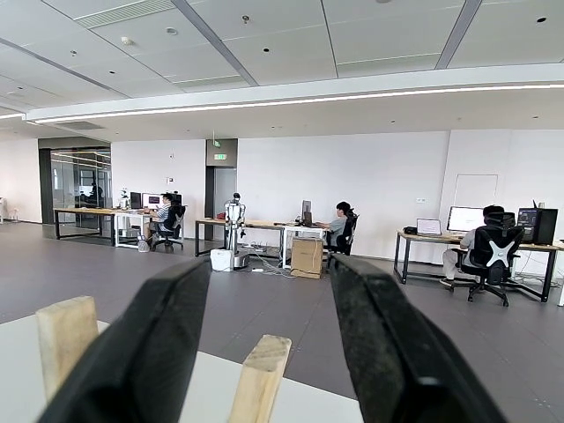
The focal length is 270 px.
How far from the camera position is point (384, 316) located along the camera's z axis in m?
0.062

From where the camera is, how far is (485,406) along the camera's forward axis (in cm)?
4.8

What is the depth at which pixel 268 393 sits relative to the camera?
15.5 centimetres

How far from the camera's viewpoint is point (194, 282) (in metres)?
0.081

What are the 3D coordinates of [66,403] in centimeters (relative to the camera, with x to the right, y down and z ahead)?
(-3.9, 3.1, 4.9)

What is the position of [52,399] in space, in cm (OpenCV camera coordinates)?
(-4.3, 3.1, 5.0)

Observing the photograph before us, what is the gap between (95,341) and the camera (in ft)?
0.197

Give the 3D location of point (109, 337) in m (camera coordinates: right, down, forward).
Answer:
(-0.037, 0.023, 0.059)

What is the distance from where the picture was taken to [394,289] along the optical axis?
0.225ft

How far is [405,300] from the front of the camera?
0.216 ft

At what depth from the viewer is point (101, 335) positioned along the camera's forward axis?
0.062m

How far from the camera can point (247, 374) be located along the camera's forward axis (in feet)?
0.509
